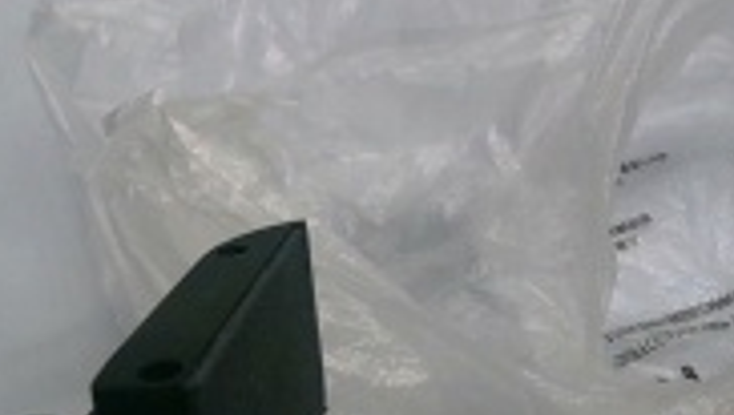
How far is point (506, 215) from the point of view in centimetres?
20.3

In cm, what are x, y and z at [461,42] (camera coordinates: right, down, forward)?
(2.3, -3.9, 21.2)

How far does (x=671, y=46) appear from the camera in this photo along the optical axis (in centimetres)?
22.3

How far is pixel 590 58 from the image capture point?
204mm

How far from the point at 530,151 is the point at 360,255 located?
0.153 feet

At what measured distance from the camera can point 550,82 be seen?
206 mm

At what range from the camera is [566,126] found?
0.666 ft

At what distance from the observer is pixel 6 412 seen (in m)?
0.20

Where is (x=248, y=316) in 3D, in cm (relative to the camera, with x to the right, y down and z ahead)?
(-1.1, 1.1, 9.0)

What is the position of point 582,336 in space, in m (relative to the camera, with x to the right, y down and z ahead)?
(0.047, 0.028, 0.186)

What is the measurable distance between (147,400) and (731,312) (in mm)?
176

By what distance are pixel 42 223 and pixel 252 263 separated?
0.15 metres

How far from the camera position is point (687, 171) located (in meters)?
0.24

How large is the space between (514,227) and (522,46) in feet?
0.14

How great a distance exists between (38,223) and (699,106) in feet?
0.61

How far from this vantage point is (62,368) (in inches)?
8.07

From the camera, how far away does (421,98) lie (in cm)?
21.2
